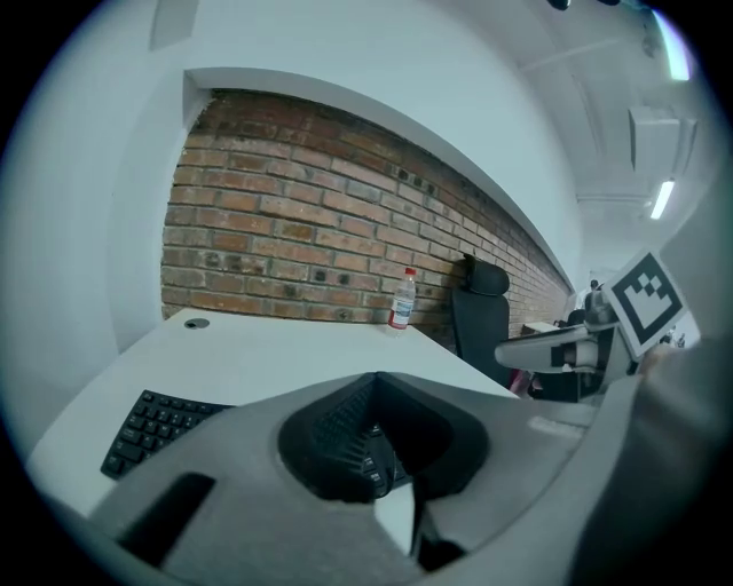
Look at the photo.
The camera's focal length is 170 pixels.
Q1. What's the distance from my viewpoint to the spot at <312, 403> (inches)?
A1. 2.7 inches

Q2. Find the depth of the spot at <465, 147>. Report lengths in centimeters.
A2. 45.5 centimeters

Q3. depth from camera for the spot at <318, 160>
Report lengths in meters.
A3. 0.438 meters

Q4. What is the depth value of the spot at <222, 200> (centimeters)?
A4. 36.3 centimeters

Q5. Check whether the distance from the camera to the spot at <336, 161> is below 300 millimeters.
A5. No

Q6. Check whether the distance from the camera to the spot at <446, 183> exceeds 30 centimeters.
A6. Yes

